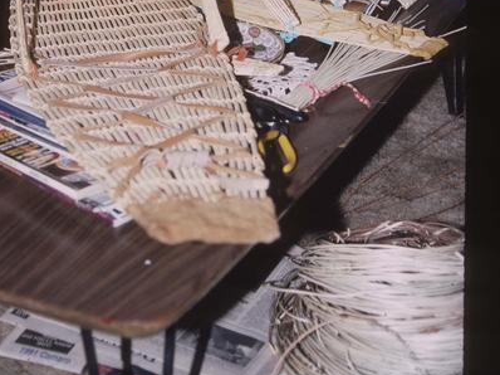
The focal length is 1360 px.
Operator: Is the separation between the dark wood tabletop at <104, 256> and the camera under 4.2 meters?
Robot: yes
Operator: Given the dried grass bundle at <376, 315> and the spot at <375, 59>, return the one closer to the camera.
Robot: The dried grass bundle at <376, 315> is closer to the camera.
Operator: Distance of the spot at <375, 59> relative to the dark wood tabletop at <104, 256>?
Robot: approx 0.87 meters
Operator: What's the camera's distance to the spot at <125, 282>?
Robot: Looks like 2.09 meters.
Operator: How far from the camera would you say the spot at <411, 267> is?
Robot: Estimated at 2.43 meters.
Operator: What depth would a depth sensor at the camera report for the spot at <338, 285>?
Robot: Estimated at 2.48 meters.
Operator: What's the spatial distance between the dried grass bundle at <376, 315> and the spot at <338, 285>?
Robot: Around 0.10 meters.
